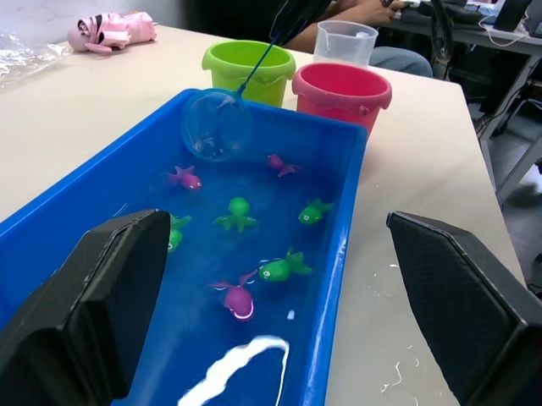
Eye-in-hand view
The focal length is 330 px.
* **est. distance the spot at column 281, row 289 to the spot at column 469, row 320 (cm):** 18.9
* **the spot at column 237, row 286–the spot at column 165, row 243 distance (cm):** 16.0
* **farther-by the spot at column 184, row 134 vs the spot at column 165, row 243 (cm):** 25.2
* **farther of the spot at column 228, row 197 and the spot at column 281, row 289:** spot at column 228, row 197
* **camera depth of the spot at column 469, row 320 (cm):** 6.5
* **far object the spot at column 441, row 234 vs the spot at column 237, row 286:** spot at column 237, row 286
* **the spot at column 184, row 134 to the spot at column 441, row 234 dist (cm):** 31.0
